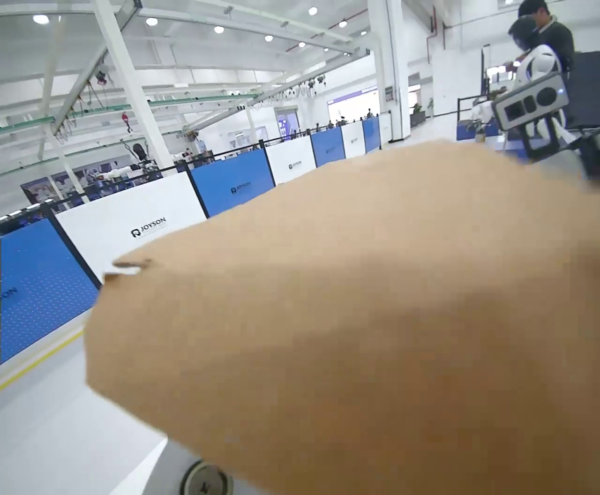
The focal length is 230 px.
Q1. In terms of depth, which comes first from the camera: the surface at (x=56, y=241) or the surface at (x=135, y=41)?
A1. The surface at (x=56, y=241).

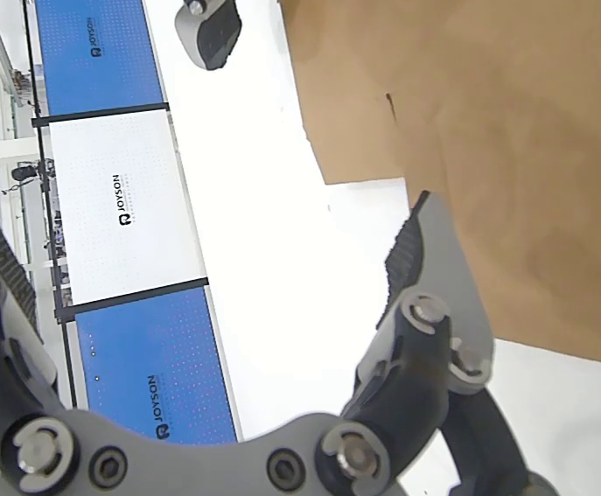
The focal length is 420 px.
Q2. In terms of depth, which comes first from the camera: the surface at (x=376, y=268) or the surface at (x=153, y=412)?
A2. The surface at (x=376, y=268).

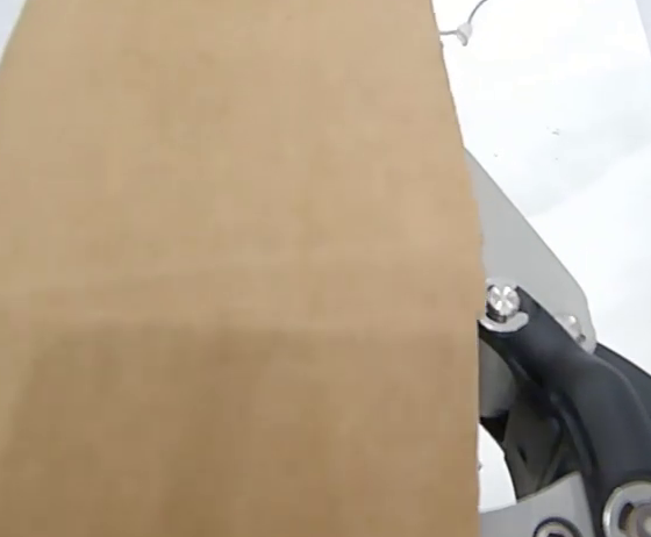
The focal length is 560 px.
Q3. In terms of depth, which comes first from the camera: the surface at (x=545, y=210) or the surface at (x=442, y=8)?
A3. The surface at (x=545, y=210).

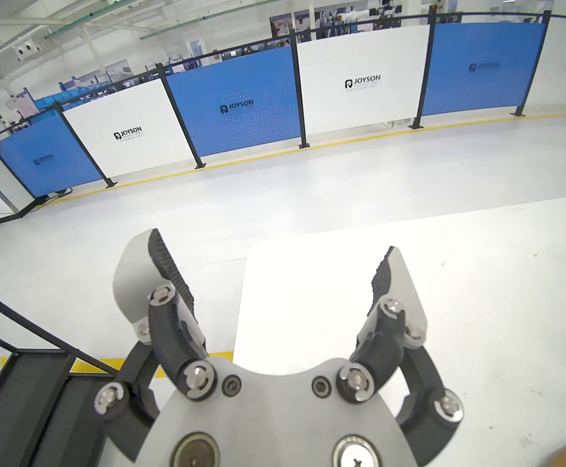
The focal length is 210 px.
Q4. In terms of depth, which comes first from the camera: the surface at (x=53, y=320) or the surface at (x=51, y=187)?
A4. The surface at (x=53, y=320).

